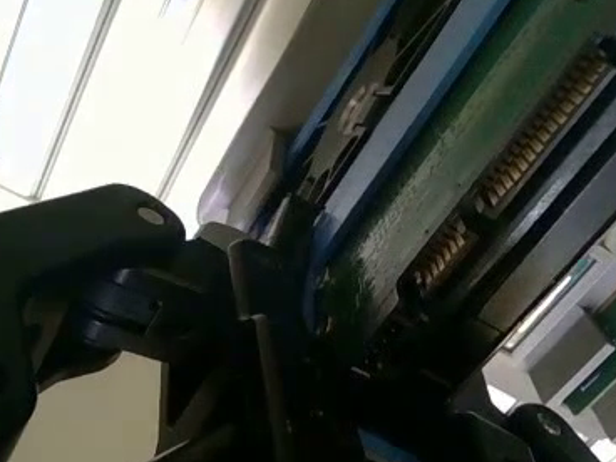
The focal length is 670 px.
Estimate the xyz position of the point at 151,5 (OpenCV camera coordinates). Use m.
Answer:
(-0.050, -0.072, 0.219)

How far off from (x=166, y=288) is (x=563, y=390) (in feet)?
0.64

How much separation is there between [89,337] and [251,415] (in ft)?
0.12

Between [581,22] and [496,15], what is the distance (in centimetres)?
2.5

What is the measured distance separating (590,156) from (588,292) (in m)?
0.17

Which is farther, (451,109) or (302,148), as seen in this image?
(302,148)

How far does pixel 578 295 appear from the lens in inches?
9.82

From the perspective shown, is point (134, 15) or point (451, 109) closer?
point (451, 109)

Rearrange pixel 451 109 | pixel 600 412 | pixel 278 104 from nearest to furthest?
pixel 451 109, pixel 278 104, pixel 600 412

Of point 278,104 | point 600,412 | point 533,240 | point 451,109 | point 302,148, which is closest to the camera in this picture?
point 533,240

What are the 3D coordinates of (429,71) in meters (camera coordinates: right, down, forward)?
(0.024, -0.031, 0.132)

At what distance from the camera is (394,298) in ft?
0.36

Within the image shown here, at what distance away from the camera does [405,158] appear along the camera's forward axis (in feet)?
0.42

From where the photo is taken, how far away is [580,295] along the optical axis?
0.818 ft

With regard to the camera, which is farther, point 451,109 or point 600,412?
point 600,412

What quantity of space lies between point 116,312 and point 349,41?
139 millimetres

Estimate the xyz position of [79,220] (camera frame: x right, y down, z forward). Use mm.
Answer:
(-35, -2, 102)

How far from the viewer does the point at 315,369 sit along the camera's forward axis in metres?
0.10

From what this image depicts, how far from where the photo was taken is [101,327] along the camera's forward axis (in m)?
0.11

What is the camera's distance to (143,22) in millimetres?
222

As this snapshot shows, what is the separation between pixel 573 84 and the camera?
9.5 centimetres

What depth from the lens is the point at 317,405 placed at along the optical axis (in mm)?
87
